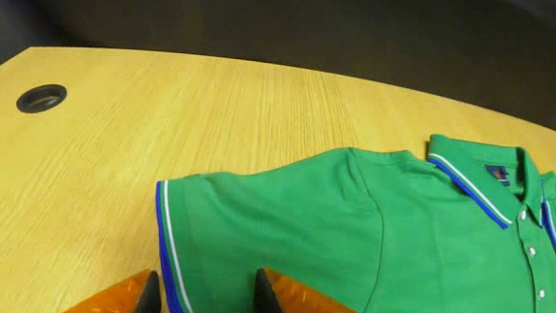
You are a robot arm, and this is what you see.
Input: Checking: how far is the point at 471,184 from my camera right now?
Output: 22.6 cm
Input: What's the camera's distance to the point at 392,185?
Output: 21.8 cm
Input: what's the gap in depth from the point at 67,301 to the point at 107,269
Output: 2.0 cm
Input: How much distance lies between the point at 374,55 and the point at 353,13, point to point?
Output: 6.3 cm
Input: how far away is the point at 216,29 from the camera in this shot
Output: 31.5 cm
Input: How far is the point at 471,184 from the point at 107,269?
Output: 26.9 cm
